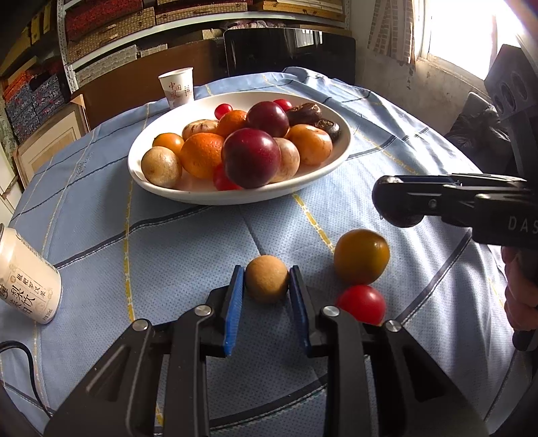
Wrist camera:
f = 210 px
is the small tan fruit thinner than 2 in across
yes
What distance is the small tan fruit from the camera at (inches)?
4.3
Need the closer of the black screen and the brown wooden panel to the camera.
brown wooden panel
How distant is the black screen seen at (289, 50) from the brown wooden panel seen at (134, 77) (inches)?
35.8
